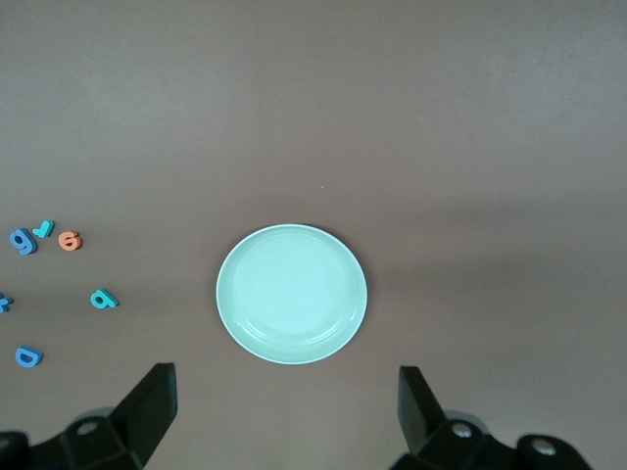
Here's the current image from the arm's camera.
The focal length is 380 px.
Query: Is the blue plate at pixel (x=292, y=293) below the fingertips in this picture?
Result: no
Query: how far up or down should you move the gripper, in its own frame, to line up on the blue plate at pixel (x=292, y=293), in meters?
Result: 0.059 down
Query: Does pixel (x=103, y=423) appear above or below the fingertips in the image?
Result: below
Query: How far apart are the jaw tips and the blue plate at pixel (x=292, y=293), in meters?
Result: 0.357
